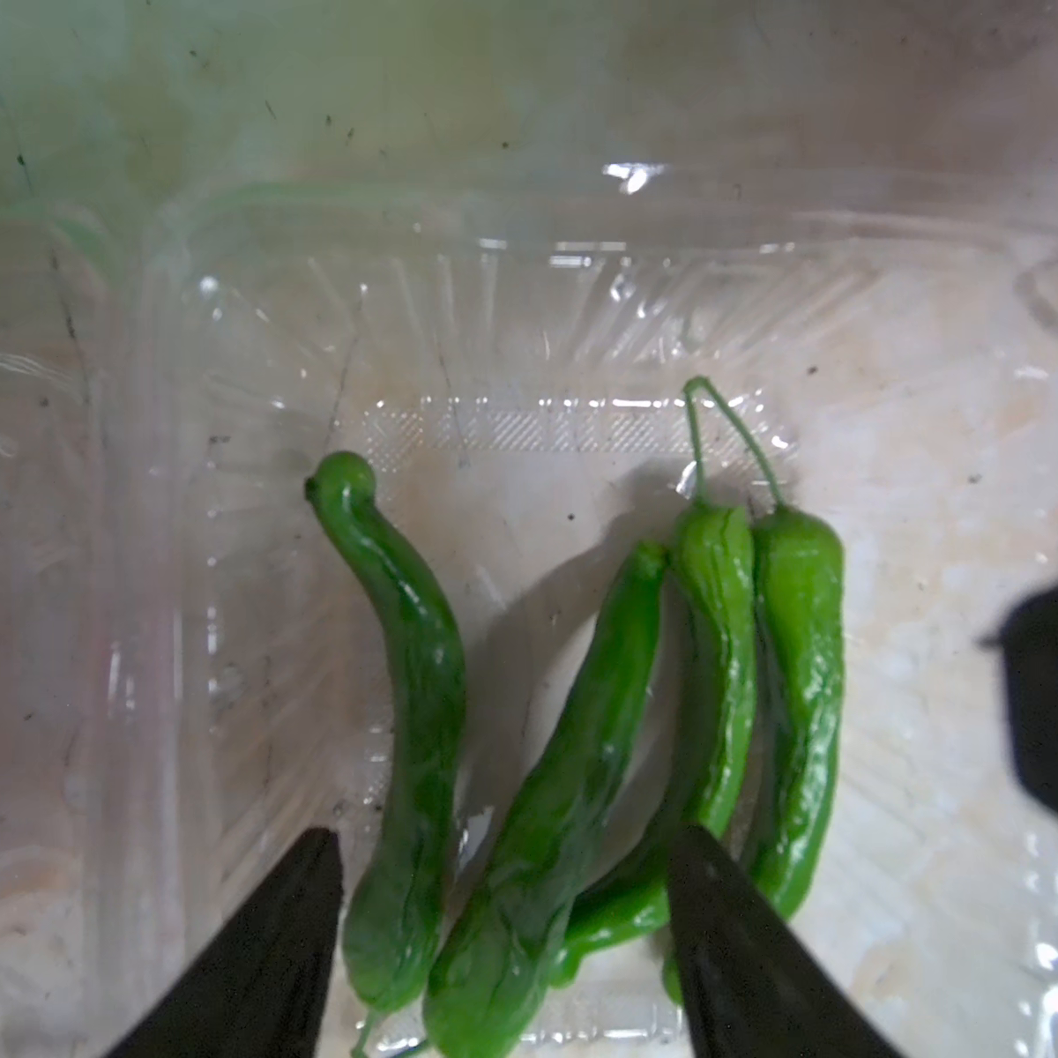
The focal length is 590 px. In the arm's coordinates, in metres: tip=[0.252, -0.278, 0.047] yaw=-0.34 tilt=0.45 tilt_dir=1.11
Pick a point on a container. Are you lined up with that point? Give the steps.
Container: at (476, 336)
Spot straight below the gripper: (485, 758)
Gap right in the picture ≈ -0.002 m
Gap up in the picture ≈ 0.089 m
Picture right, in the arm's axes = (cos(yaw), sin(yaw)) = (cos(-0.34), sin(-0.34)) = (0.943, -0.333)
Picture up, in the arm's axes = (-sin(yaw), cos(yaw)) = (0.333, 0.943)
Move = gap right · picture right + gap up · picture up = -0.002 · (0.943, -0.333) + 0.089 · (0.333, 0.943) = (0.028, 0.085) m
Target = tip + move = (0.252, -0.278) + (0.028, 0.085) = (0.280, -0.193) m
Distance to move = √(0.028² + 0.085²) = 0.089 m
Lined up (within 0.02 m)? 0.089 ≥ 0.02, so no
